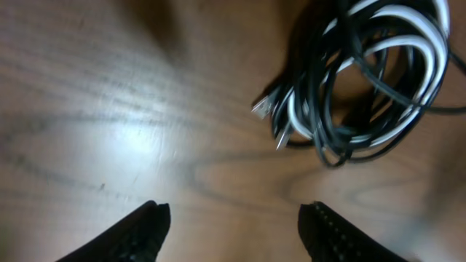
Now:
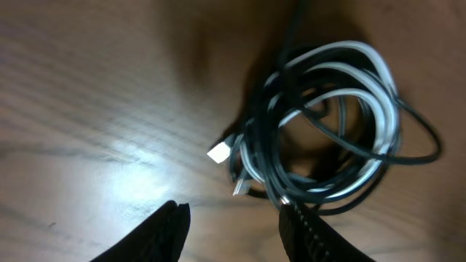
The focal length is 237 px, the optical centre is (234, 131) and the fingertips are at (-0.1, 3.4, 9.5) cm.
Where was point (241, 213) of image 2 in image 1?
[275, 162]
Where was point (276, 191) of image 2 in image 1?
[322, 141]
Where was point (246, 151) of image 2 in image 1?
[293, 106]
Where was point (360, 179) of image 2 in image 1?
[397, 128]
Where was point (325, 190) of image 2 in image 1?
[365, 140]
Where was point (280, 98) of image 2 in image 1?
[333, 48]
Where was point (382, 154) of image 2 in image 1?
[424, 105]
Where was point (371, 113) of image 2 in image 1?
[422, 62]
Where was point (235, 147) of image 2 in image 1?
[280, 102]
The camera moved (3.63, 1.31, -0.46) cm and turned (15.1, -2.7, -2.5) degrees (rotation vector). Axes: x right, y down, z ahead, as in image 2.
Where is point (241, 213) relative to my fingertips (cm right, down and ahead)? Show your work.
Match in image 1: (275, 162)
Lens distortion: small
Corrected for the turn = (275, 162) rotated by (-15.1, 2.7, 2.5) degrees = (287, 232)
Shift in x = 287 - 241 = 46 px
Pixels from centre = 287 - 234 = 53 px
Depth = (focal length * move right - pixels from centre * move ahead) / shift = (237 * 3.63 - 53 * (-0.46)) / 46 = (860.31 - (-24.38)) / 46 = 884.69 / 46 = 19.2 cm
Right of the camera = (x - centre x) * depth / focal length = (241 - 234) * 19.2 / 237 = 0.6 cm
Down from the camera = (y - centre y) * depth / focal length = (213 - 131) * 19.2 / 237 = 6.6 cm
Offset = (right, down, depth) - fingertips = (0.6, 6.6, 19.2) - (-0.1, 3.4, 9.5) = (0.7, 3.2, 9.7) cm
If I closed now, would that point be between the fingertips? no
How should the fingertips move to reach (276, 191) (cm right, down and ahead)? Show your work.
Match in image 1: (322, 141)
Lens distortion: small
Corrected for the turn = (322, 141) rotated by (-15.1, 2.7, 2.5) degrees = (338, 211)
Shift in x = 338 - 276 = 62 px
Pixels from centre = 338 - 234 = 104 px
Depth = (focal length * move right - pixels from centre * move ahead) / shift = (237 * 3.63 - 104 * (-0.46)) / 62 = (860.31 - (-47.84)) / 62 = 908.15 / 62 = 14.6 cm
Right of the camera = (x - centre x) * depth / focal length = (276 - 234) * 14.6 / 237 = 2.6 cm
Down from the camera = (y - centre y) * depth / focal length = (191 - 131) * 14.6 / 237 = 3.7 cm
Offset = (right, down, depth) - fingertips = (2.6, 3.7, 14.6) - (-0.1, 3.4, 9.5) = (2.7, 0.3, 5.1) cm
If I closed now, would that point be between the fingertips? no
